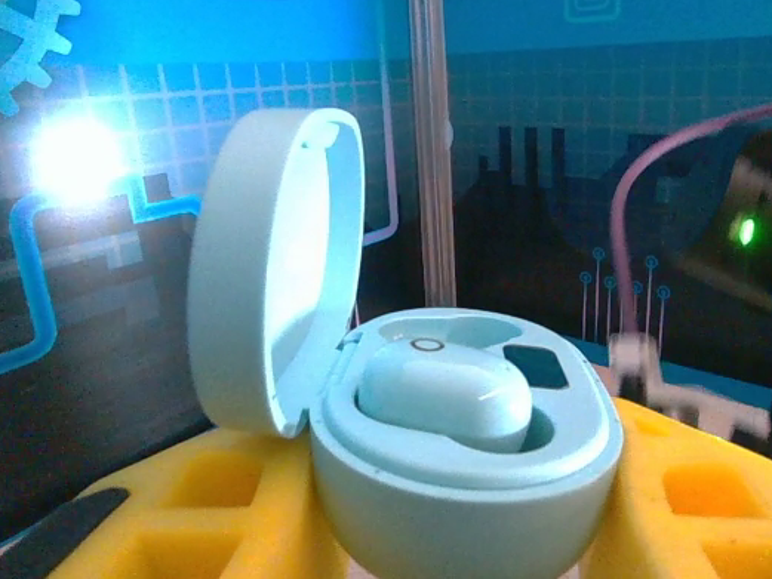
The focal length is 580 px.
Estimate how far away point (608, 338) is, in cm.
81.5
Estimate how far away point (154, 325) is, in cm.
60.9
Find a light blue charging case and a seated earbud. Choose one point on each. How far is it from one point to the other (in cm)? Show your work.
Light blue charging case: pixel (421, 505), depth: about 5.6 cm
Seated earbud: pixel (461, 393), depth: about 6.6 cm
Offset across the image: about 0.9 cm
Depth offset = 6.6 - 5.6 = 1.0 cm
Total distance = sqrt(offset across the image^2 + depth offset^2) = sqrt(0.9^2 + 1.0^2) = 1.3 cm
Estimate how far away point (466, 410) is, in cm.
6.5
